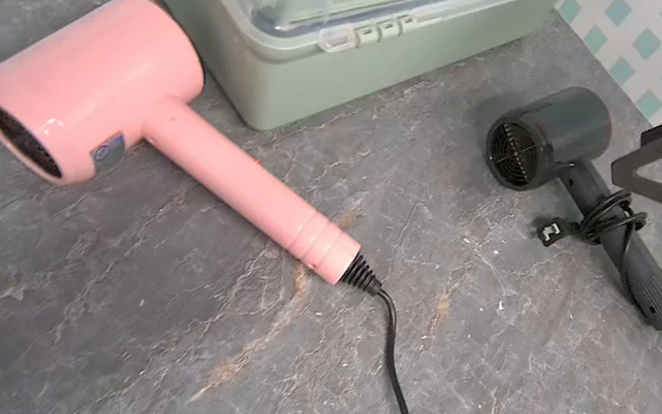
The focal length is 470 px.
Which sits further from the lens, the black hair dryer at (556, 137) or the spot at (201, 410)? It's the black hair dryer at (556, 137).
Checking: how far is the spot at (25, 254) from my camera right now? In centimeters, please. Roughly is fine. 32 centimeters, roughly.
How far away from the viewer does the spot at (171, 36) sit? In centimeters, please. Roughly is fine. 33 centimeters.
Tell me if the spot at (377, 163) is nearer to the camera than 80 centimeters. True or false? true
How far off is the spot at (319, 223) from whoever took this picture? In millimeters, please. Looks like 334 millimeters.
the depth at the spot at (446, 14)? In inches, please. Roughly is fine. Roughly 14 inches from the viewpoint.
